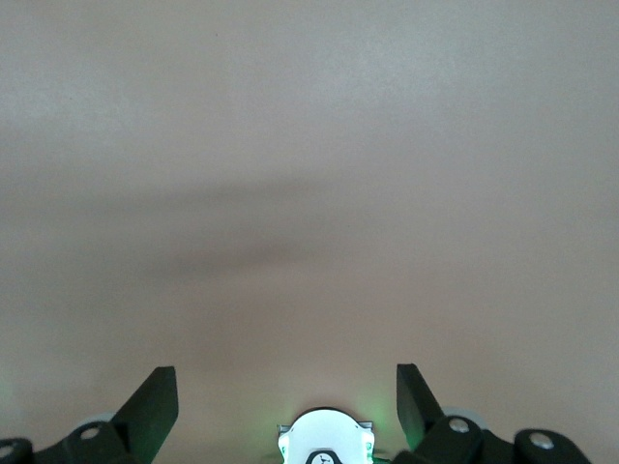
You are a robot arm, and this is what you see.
Distance from camera to the spot at (256, 54) minus distance to the spot at (525, 447): what is it? (Unit: cm) Reply in plain English.
In this image, the spot at (256, 54) is behind the spot at (525, 447) by roughly 45.2 centimeters.

Please report the distance between the lens and the spot at (569, 274). (Unit: cm) Reply in plain English.
The spot at (569, 274) has a depth from the camera of 62.8 centimeters.

What's the depth of the spot at (56, 381) in this frame? (Unit: cm) Reply in plain English.
Along the camera's viewing axis, the spot at (56, 381) is 73.4 centimeters out.

What's the length of the vector from the spot at (56, 381) to the spot at (256, 54)? (Unit: cm) Reply in plain English.
The 3D distance between the spot at (56, 381) and the spot at (256, 54) comes to 72.5 centimeters.

What's the range from the camera to the spot at (27, 115)? (Unit: cm) Reply in plain English.
Relative to the camera, the spot at (27, 115) sits at a depth of 58.1 centimeters.

